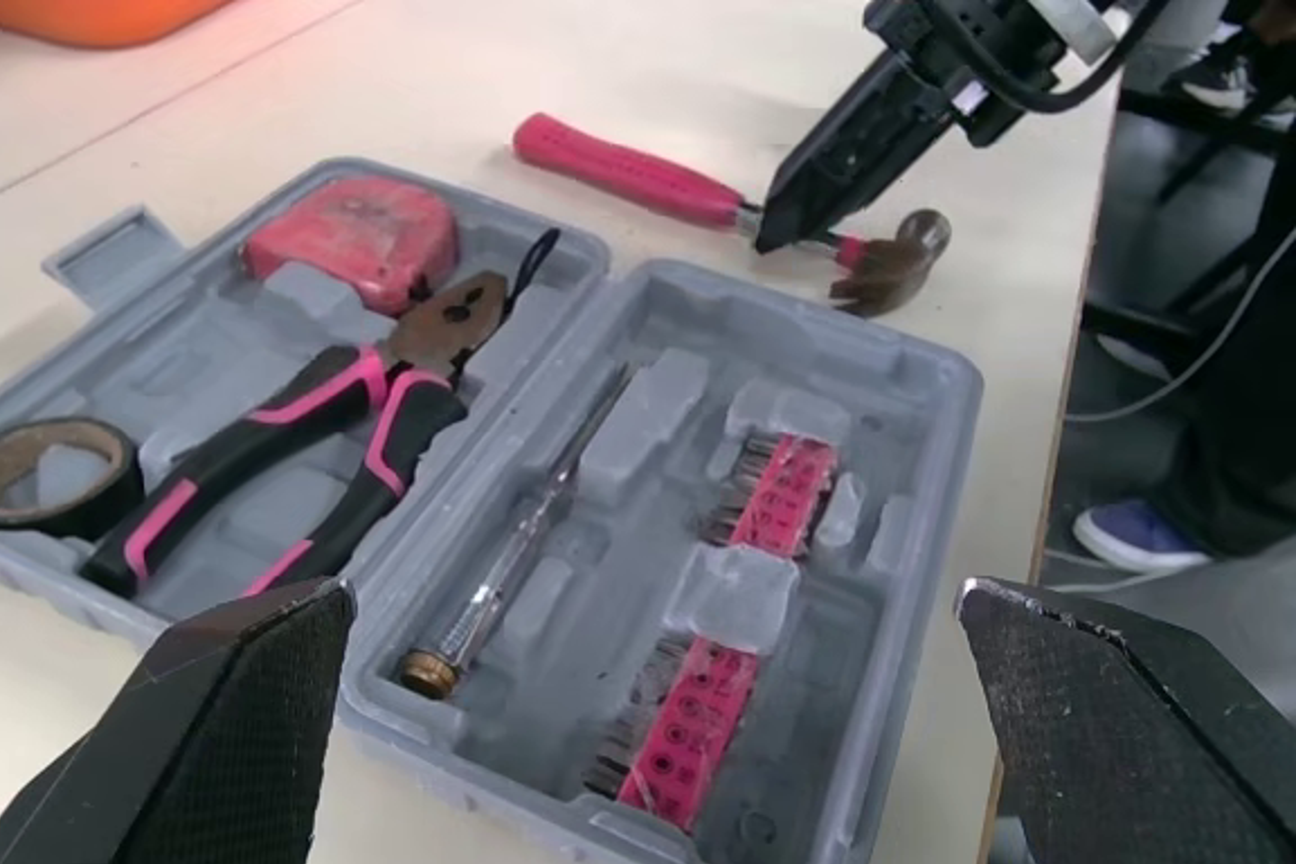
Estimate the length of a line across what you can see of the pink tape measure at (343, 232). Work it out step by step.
Actual size ≈ 6.3 cm
Edge pixels: (276, 213), (456, 265)
Size in pixels = √((456 − 276)² + (265 − 213)²) = 187 px
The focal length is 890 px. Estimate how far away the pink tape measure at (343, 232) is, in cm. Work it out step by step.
Depth = focal length × actual size / size in pixels = 890 × 6.3 / 187 = 30.0 cm
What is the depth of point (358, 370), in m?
0.260
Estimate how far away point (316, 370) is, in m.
0.261
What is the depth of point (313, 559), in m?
0.220
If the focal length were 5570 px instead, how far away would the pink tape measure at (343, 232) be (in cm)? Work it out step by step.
Depth = focal length × actual size / size in pixels = 5570 × 6.3 / 187 = 187.7 cm
